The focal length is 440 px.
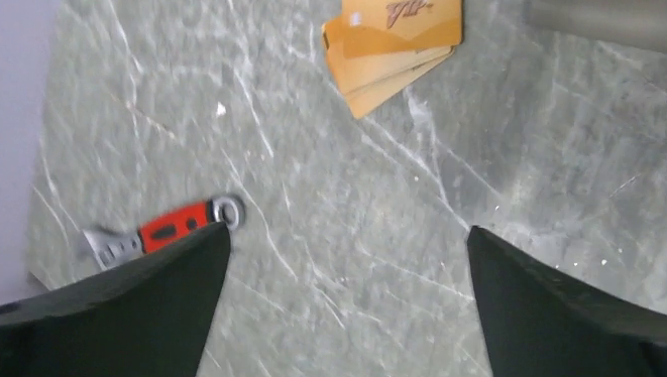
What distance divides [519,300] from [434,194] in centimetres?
20.0

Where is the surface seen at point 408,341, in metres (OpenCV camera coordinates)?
(0.055, 0.112, 0.318)

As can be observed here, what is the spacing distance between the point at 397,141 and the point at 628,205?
0.147 metres

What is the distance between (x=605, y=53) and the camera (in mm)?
232

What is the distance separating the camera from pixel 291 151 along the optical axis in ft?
1.163

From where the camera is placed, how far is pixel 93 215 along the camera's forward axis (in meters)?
0.511

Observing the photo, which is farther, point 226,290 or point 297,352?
point 226,290

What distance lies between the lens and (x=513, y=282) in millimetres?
102

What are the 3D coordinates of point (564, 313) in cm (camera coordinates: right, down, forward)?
(4.2, 2.3, 7.6)

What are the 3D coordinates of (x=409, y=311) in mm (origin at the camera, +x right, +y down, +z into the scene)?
(55, 90, 315)

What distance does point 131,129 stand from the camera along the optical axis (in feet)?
1.500

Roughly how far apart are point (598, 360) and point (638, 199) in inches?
8.39

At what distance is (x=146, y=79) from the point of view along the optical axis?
436 millimetres

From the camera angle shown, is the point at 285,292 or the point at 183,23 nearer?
the point at 285,292

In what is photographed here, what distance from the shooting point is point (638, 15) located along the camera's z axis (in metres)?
0.221

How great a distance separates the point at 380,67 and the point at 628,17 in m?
0.149

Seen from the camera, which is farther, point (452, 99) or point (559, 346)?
point (452, 99)

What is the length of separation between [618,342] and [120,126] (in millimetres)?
492

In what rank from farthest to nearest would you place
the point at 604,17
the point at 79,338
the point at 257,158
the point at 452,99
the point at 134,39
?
the point at 134,39 → the point at 257,158 → the point at 452,99 → the point at 604,17 → the point at 79,338

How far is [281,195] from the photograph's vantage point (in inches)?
14.38

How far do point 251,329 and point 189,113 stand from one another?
206mm

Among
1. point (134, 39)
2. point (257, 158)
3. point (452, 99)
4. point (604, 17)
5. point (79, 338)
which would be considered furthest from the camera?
point (134, 39)

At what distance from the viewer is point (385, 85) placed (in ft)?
0.989
